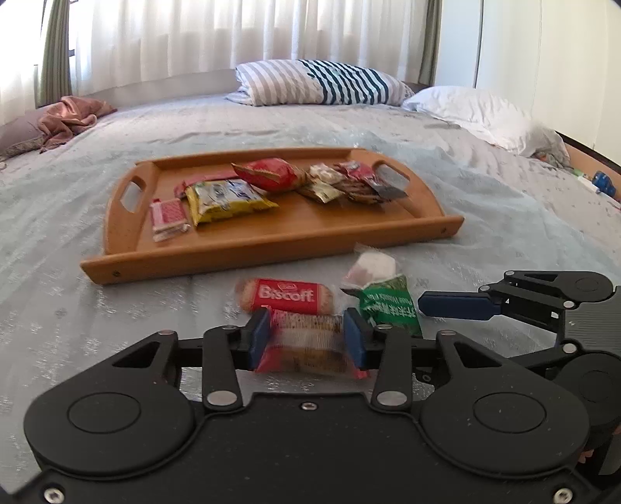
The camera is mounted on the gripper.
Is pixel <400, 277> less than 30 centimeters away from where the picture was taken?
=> Yes.
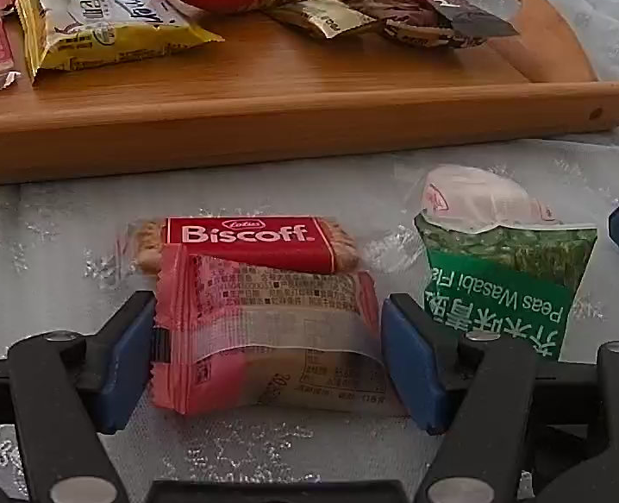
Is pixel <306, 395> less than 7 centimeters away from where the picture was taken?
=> No.
